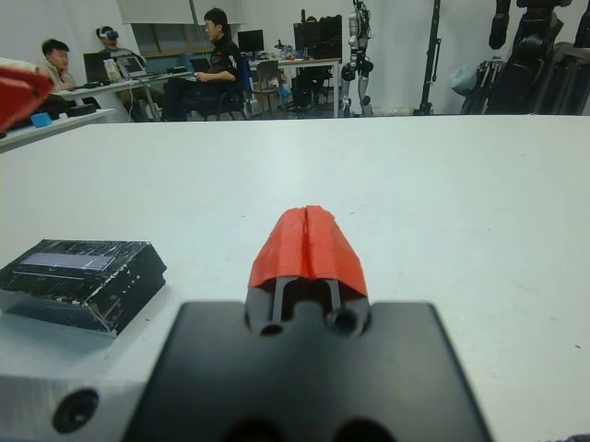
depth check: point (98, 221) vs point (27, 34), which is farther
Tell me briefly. As for point (98, 221) and point (27, 34), the farther away is point (27, 34).
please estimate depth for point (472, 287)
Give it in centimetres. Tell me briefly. In camera coordinates, point (472, 287) has a depth of 17 cm.
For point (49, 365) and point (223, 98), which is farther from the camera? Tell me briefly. Between point (49, 365) and point (223, 98), the one lying at greater depth is point (223, 98).
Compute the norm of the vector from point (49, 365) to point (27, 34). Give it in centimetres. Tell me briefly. Between point (49, 365) and point (27, 34), the distance is 321 cm.
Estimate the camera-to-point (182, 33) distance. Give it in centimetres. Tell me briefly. Point (182, 33) appears at a camera distance of 305 cm.
